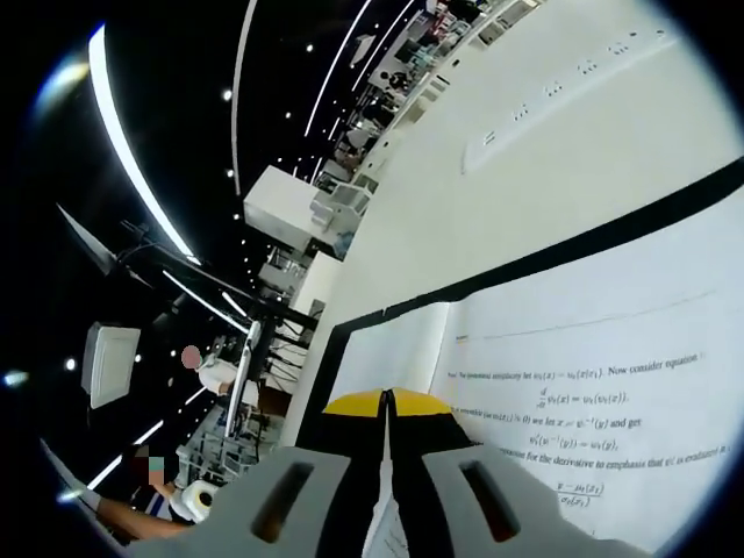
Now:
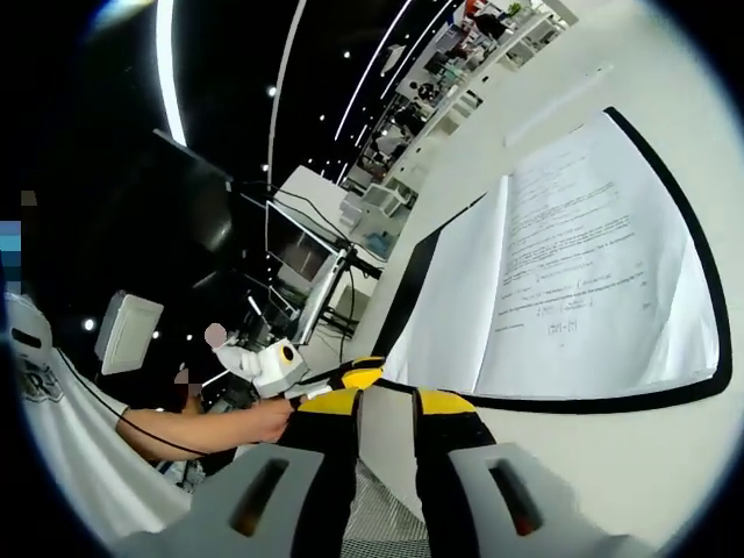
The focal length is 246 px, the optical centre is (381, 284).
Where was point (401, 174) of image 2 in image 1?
[370, 171]
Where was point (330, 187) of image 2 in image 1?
[301, 187]
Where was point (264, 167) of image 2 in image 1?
[229, 173]
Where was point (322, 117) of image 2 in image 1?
[288, 115]
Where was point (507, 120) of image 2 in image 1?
[473, 113]
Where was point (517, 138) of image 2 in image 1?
[488, 160]
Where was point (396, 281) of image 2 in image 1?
[310, 380]
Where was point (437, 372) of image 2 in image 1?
out of view
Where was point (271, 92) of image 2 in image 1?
[227, 95]
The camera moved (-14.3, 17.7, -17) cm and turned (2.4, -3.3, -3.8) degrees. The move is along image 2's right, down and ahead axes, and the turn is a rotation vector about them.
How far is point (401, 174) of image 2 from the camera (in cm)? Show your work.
Same point in image 1: (370, 171)
Lens distortion: too large to triangulate
Depth ≈ 281.8 cm
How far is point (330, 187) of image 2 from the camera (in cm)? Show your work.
Same point in image 1: (301, 187)
Lens distortion: too large to triangulate
Depth ≈ 454.6 cm
